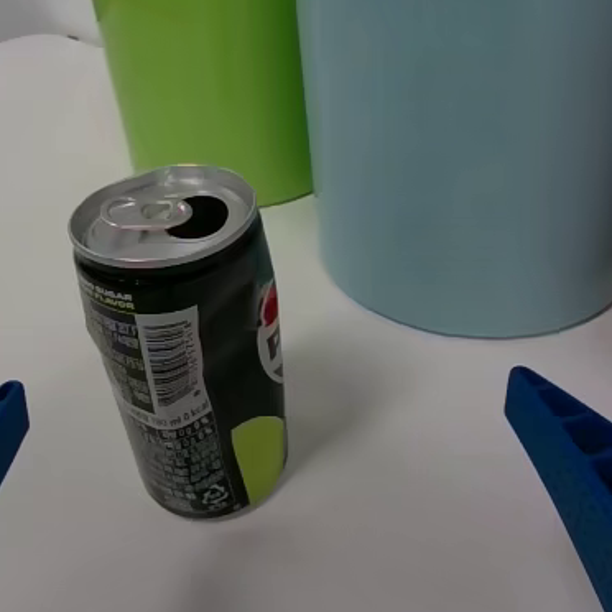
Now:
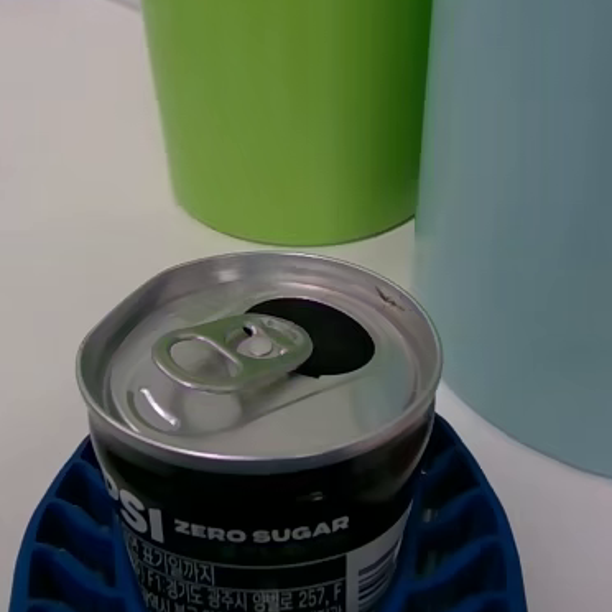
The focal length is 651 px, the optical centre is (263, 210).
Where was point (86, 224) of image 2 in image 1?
[66, 209]
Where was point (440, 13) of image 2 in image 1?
[299, 5]
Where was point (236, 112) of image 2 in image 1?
[176, 103]
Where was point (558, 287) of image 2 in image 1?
[393, 187]
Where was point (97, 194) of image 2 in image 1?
[75, 188]
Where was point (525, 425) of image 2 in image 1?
[397, 307]
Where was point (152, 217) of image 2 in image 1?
hidden
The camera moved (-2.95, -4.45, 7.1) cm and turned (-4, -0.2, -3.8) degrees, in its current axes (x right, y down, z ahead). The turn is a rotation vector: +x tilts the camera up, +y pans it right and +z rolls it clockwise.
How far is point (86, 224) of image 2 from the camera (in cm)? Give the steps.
Same point in image 1: (66, 209)
Lens distortion: small
With the camera's turn undone = (66, 209) rotated by (4, 0.2, 3.8) degrees = (70, 151)
Parallax in y = 151 − 224 = -73 px
Pixels from centre = 151 − 210 = -59 px
Depth = (focal length × move down − pixels from centre × move ahead) ÷ parallax = (651 × (-4.45) − (-59) × 7.1) ÷ (-73) = (-2896.95 − (-418.9)) ÷ (-73) = -2478.05 ÷ (-73) = 33.9 cm
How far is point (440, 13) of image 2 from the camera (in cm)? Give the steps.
Same point in image 1: (299, 5)
Lens distortion: small
With the camera's turn undone = (299, 5) rotated by (4, 0.2, 3.8) degrees = (318, -43)
Parallax in x = 318 − 440 = -122 px
Pixels from centre = 318 − 263 = 55 px
Depth = (focal length × move right − pixels from centre × move ahead) ÷ parallax = (651 × (-2.95) − 55 × 7.1) ÷ (-122) = (-1920.45 − 390.5) ÷ (-122) = -2310.95 ÷ (-122) = 18.9 cm
